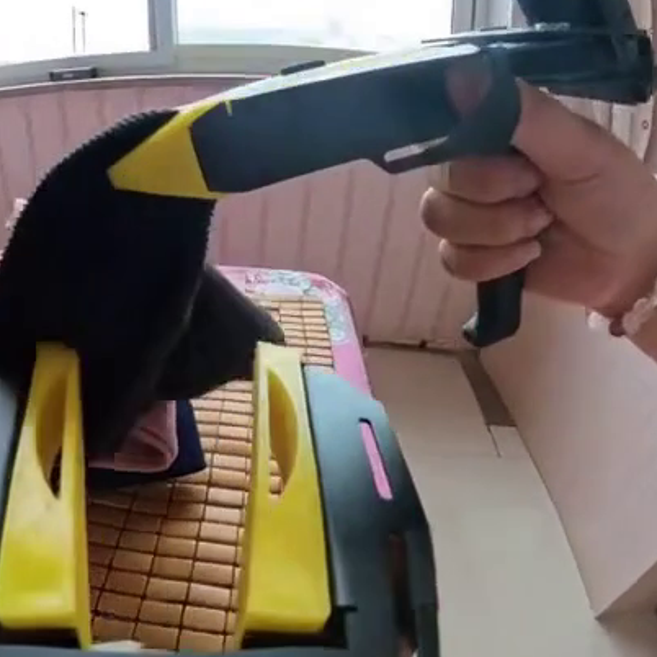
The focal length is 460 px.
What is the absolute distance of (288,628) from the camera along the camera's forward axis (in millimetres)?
62

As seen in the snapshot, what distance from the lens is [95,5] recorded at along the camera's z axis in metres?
1.273

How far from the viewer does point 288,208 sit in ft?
5.151

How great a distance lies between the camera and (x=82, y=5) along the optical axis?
49.68 inches

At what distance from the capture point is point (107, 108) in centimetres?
135.2

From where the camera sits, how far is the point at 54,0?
1230 millimetres

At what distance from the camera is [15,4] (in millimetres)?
1200

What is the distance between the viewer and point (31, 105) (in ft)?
4.262

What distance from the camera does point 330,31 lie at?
143.7 centimetres
